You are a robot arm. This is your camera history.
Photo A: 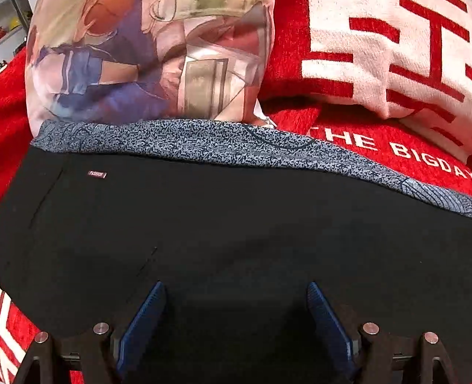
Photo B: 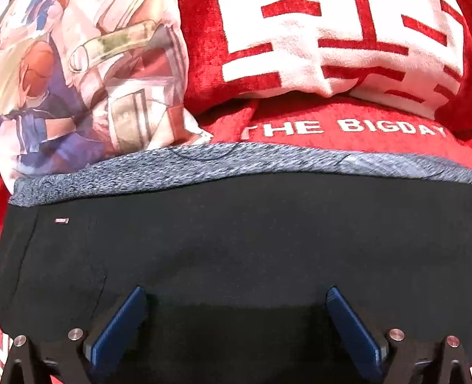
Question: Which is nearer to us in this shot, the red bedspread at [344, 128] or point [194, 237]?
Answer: Point [194, 237].

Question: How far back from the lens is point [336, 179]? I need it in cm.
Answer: Approximately 14.9 centimetres.

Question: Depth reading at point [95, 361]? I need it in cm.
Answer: Approximately 5.3 centimetres.

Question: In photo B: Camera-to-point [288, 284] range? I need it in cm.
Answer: Approximately 11.2 centimetres.

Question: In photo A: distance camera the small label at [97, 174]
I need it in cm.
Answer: Approximately 16.9 centimetres.

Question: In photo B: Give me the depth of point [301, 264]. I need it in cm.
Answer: Approximately 11.7 centimetres.

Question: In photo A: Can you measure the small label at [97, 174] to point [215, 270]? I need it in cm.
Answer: Approximately 13.2 centimetres.

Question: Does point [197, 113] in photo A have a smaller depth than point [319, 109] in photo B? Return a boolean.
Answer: True

